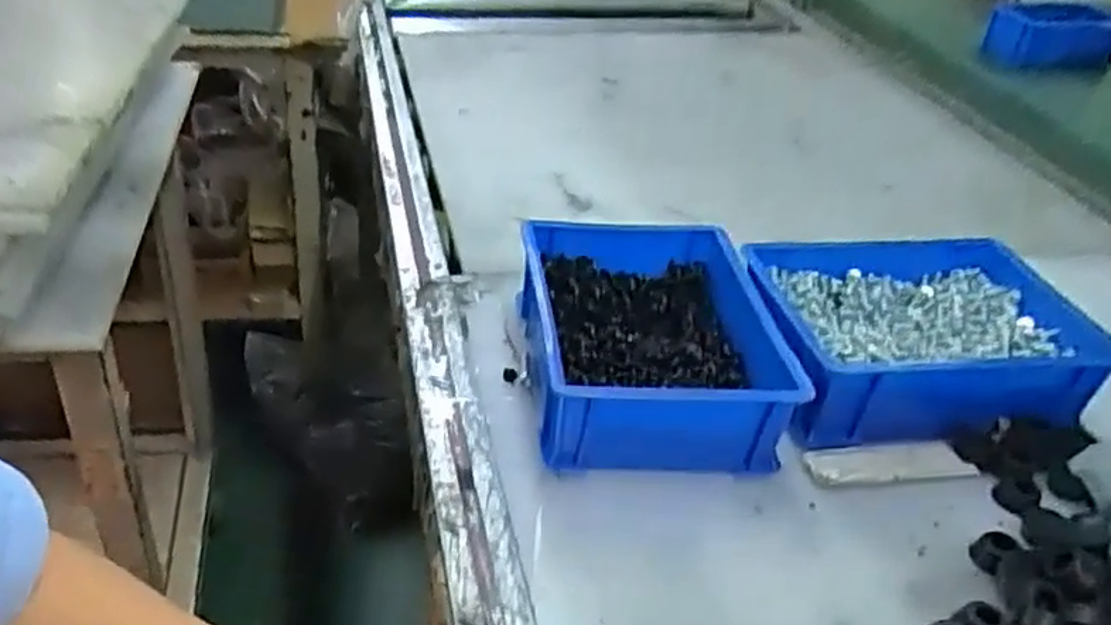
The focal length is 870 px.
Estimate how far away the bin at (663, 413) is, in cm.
57.6
